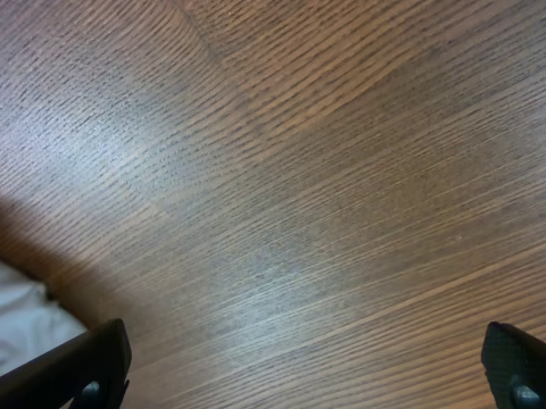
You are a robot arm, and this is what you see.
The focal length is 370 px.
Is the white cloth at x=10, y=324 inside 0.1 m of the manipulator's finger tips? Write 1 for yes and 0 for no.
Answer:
0
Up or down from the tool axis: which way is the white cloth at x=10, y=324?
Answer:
down
